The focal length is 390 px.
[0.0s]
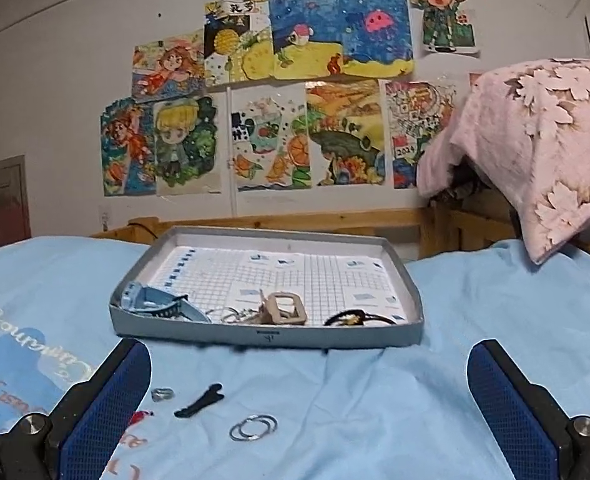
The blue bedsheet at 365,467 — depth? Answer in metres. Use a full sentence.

The camera depth at the blue bedsheet at 365,467 is 0.209 meters.

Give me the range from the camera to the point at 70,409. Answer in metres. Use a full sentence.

In this image, the depth of the point at 70,409 is roughly 0.068 meters.

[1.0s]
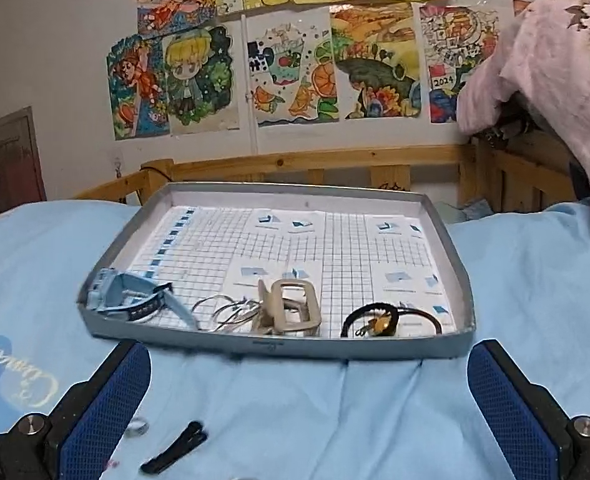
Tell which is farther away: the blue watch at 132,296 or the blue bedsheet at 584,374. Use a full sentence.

Ranking the blue watch at 132,296 and the blue bedsheet at 584,374 by depth, the farther comes out as the blue watch.

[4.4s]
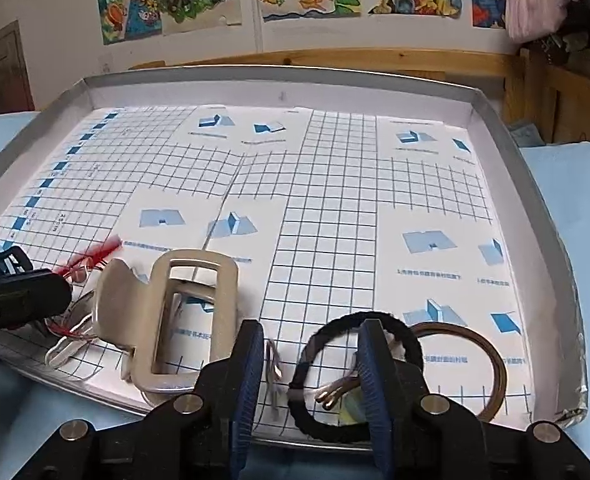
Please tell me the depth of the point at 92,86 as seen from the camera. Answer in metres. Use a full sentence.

The z-distance from the camera to the point at 92,86 is 0.304 meters.

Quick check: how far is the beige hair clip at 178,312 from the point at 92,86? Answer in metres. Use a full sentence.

The real-world distance between the beige hair clip at 178,312 and the point at 92,86 is approximately 0.265 meters.

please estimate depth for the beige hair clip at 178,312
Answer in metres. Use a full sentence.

The beige hair clip at 178,312 sits 0.162 meters from the camera.

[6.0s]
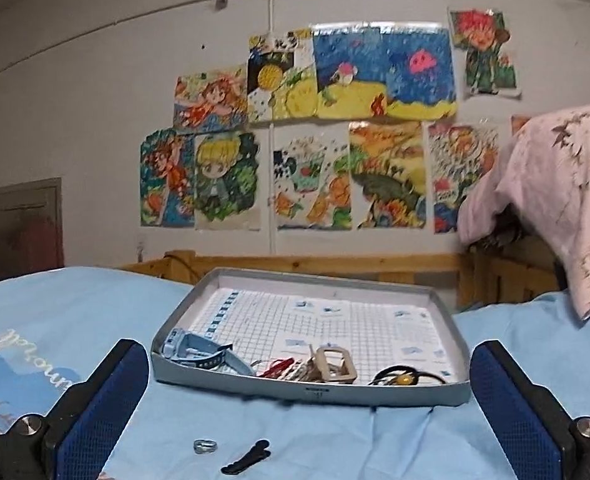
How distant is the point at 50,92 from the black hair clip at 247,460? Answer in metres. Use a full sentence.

The segment joining the black hair clip at 247,460 and the point at 50,92 has a length of 1.957 meters.

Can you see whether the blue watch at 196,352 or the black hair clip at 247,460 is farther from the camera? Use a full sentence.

Of the pair the blue watch at 196,352 and the black hair clip at 247,460, the one farther out is the blue watch.

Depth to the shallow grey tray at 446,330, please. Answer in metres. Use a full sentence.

Seen from the camera, the shallow grey tray at 446,330 lies at a depth of 0.480 meters.

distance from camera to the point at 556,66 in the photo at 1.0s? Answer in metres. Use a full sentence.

The camera's distance to the point at 556,66 in the photo at 1.0s comes out to 0.428 meters.

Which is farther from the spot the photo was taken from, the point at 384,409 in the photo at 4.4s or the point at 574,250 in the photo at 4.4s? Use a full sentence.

Comparing how far the point at 384,409 in the photo at 4.4s and the point at 574,250 in the photo at 4.4s are from the camera, the farther is the point at 574,250 in the photo at 4.4s.

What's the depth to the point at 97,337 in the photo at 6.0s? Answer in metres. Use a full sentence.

The point at 97,337 in the photo at 6.0s appears at a camera distance of 0.417 meters.

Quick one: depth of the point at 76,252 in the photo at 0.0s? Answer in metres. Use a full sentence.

The camera depth at the point at 76,252 in the photo at 0.0s is 0.510 meters.

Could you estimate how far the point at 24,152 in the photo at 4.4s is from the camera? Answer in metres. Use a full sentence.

As far as I can tell, the point at 24,152 in the photo at 4.4s is 0.247 meters from the camera.

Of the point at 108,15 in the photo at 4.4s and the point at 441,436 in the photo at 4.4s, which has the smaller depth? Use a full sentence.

In the comparison between the point at 108,15 in the photo at 4.4s and the point at 441,436 in the photo at 4.4s, the closer to the camera is the point at 441,436 in the photo at 4.4s.

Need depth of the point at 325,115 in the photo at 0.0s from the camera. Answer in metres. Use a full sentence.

The camera's distance to the point at 325,115 in the photo at 0.0s comes out to 1.269 meters.

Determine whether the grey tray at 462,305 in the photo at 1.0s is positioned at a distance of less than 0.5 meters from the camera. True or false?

true

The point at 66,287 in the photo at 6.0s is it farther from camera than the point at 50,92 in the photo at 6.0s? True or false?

false

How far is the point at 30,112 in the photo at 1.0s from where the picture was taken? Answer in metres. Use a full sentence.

From where the picture was taken, the point at 30,112 in the photo at 1.0s is about 1.334 meters away.

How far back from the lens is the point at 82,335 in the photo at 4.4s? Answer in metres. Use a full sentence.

Seen from the camera, the point at 82,335 in the photo at 4.4s lies at a depth of 0.150 meters.

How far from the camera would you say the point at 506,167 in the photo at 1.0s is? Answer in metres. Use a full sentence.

The camera's distance to the point at 506,167 in the photo at 1.0s comes out to 0.888 meters.

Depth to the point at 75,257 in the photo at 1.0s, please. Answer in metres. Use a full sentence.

As far as I can tell, the point at 75,257 in the photo at 1.0s is 0.390 meters from the camera.

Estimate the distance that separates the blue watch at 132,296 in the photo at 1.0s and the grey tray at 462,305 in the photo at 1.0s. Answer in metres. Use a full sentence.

In the real scene, the blue watch at 132,296 in the photo at 1.0s and the grey tray at 462,305 in the photo at 1.0s are separated by 0.308 meters, point to point.

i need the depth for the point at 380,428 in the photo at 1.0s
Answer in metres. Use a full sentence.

The distance between the lens and the point at 380,428 in the photo at 1.0s is 0.225 meters.

